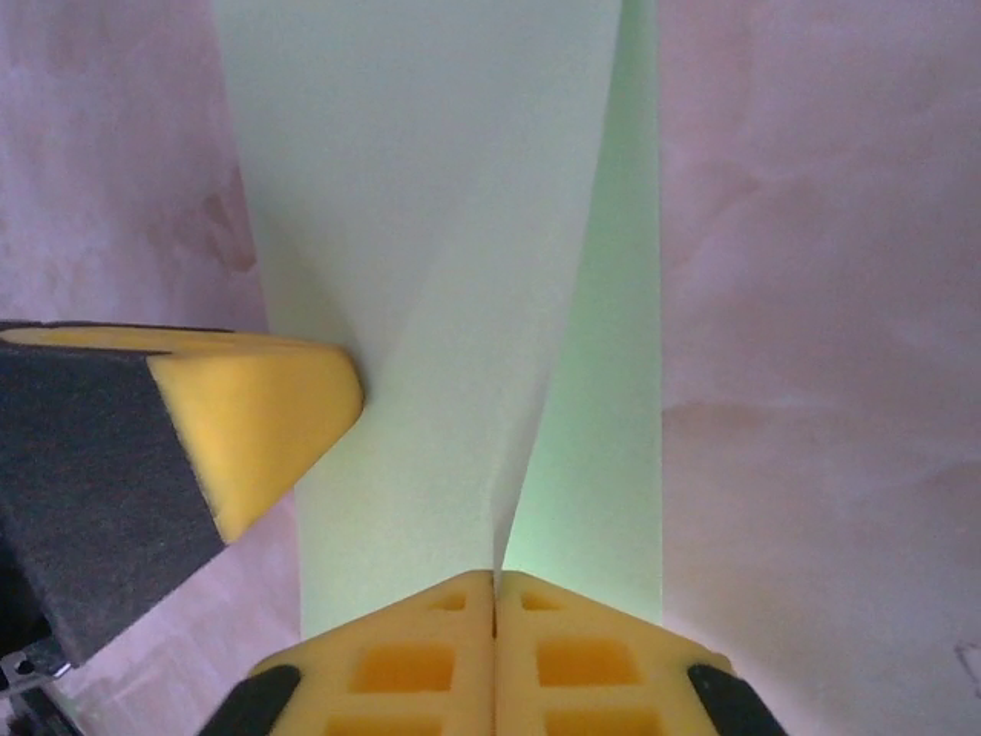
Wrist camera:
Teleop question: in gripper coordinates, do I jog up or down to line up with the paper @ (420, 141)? Up.
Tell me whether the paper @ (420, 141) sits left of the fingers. Yes.
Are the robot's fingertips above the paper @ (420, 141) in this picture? No.
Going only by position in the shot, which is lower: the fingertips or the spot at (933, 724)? The spot at (933, 724).
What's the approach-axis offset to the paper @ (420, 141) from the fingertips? 47 mm.
